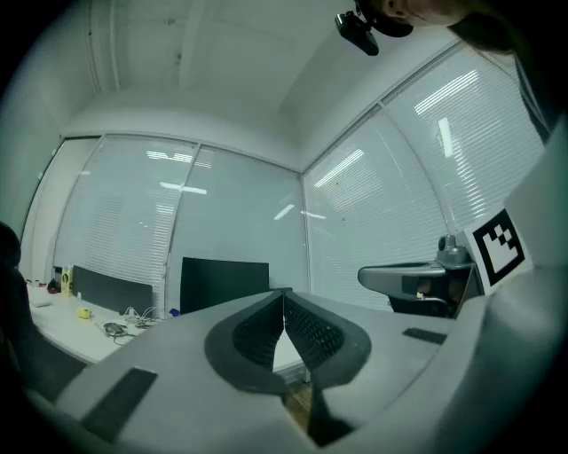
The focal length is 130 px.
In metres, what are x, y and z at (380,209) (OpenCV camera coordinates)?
(0.650, -0.118, 0.787)

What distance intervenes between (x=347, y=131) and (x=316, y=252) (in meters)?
1.212

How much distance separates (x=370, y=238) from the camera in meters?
0.824

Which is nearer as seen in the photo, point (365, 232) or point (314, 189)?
point (365, 232)

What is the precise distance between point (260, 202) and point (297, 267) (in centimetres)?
72.0

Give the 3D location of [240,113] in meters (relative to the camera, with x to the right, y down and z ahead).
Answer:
(-0.567, -1.503, 1.418)

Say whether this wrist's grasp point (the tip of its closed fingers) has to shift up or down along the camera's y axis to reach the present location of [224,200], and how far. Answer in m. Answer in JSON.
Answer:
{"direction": "up", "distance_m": 0.282}

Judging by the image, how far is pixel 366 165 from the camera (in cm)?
89.9

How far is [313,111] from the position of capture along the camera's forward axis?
1589 millimetres

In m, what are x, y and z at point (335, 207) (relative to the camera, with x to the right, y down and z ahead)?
(0.458, -0.177, 1.128)

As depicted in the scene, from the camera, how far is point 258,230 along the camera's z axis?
3.860 feet

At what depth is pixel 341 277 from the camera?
0.979 m

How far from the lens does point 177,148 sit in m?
0.971

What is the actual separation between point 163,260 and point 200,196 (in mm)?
576

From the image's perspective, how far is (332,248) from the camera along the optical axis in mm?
1106

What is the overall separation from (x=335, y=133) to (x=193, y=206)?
61.41 inches

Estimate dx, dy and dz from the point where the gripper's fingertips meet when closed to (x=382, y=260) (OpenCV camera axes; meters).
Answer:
(0.621, 0.158, 0.617)

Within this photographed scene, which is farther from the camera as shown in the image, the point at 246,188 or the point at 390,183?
the point at 246,188

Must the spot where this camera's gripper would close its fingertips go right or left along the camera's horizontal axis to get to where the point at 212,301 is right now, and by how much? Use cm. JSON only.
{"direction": "left", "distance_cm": 44.2}

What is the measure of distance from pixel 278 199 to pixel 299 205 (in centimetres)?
26.3

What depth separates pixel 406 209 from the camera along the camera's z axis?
0.633 m

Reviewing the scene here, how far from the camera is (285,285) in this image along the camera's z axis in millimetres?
1152

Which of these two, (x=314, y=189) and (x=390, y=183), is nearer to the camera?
(x=390, y=183)

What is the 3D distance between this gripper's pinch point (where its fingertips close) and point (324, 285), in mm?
1164

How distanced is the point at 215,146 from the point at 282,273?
1.409m
